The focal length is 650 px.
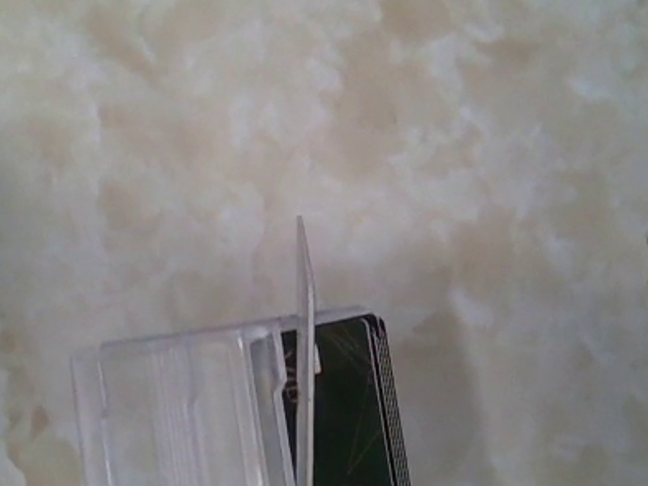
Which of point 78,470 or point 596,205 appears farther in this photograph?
point 596,205

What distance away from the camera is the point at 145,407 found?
0.276 metres

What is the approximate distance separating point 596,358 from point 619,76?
0.152 m

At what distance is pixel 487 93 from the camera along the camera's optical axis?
0.342 meters

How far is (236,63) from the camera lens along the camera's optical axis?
0.320 meters

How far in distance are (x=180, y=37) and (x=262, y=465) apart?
204mm

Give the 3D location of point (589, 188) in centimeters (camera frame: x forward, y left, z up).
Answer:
(34.1, -13.6, 2.7)

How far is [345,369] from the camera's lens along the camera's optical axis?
0.757ft

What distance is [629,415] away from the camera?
31.8cm

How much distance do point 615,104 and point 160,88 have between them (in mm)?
235

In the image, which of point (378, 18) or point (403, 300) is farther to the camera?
point (378, 18)

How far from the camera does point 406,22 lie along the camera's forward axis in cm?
34.2

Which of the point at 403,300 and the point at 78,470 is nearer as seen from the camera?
the point at 78,470

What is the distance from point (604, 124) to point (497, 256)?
3.79 inches

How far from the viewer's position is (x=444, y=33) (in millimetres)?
345

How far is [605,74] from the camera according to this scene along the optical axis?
1.174ft

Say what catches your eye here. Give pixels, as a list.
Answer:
- clear plastic stand [177, 435]
- thin edge-on credit card [302, 353]

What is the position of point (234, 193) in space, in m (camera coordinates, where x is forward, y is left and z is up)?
(0.305, 0.042, 0.023)
